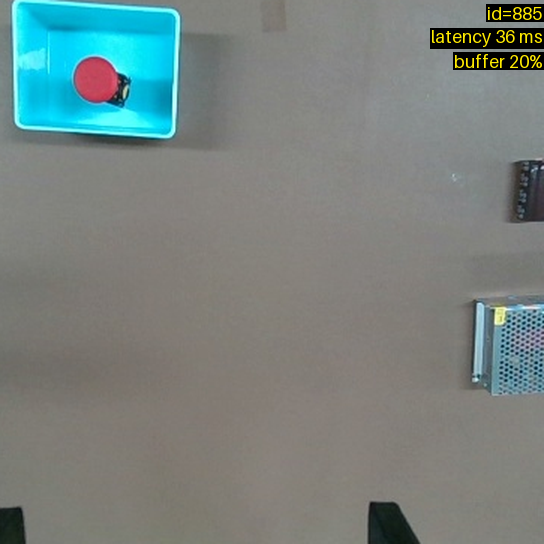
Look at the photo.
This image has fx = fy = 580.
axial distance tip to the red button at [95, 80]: 35.3 centimetres.
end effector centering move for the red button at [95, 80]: Left by 11.2 centimetres and up by 22.0 centimetres.
